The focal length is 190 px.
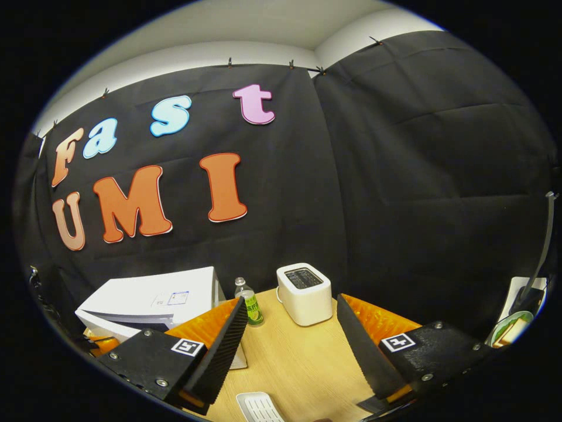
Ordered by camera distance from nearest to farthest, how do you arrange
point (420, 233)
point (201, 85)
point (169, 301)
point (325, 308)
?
point (169, 301), point (325, 308), point (420, 233), point (201, 85)

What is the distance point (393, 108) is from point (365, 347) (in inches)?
35.19

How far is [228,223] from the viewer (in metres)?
0.770

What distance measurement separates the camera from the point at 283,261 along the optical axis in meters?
0.865

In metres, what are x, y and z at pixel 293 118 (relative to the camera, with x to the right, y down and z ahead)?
(0.057, -0.547, 0.863)

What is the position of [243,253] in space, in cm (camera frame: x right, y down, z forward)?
(-16.7, 21.1, 79.5)

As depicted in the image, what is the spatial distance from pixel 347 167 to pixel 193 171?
0.719 meters

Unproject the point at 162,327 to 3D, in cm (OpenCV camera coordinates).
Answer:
(-24.4, 26.3, 24.8)

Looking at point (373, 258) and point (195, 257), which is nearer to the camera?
point (195, 257)

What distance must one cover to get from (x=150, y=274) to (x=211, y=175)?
563 millimetres

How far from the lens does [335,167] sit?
0.933 metres

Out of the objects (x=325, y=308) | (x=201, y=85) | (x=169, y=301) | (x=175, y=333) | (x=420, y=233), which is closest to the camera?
(x=175, y=333)

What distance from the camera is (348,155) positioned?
0.859 metres

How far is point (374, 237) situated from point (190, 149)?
3.078ft

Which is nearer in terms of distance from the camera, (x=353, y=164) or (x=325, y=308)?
(x=325, y=308)

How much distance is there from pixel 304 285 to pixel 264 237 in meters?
0.375

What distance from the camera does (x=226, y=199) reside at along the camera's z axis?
0.764 m

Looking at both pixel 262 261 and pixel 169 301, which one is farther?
pixel 262 261

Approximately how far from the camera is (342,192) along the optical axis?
36.69 inches

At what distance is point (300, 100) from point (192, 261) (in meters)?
1.066

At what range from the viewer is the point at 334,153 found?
934mm

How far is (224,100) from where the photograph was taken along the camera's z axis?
72.9 cm

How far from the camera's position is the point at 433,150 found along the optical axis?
0.493 m
